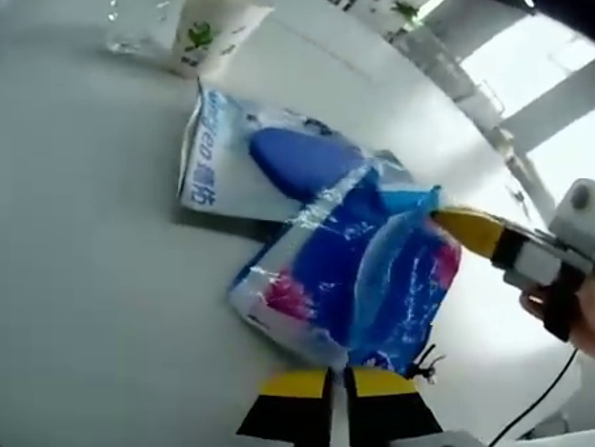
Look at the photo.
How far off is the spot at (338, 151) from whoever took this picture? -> Approximately 24 cm
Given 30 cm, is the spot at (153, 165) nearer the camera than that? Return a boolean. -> True
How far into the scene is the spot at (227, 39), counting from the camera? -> Approximately 18 cm
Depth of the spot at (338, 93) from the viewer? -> Approximately 34 cm
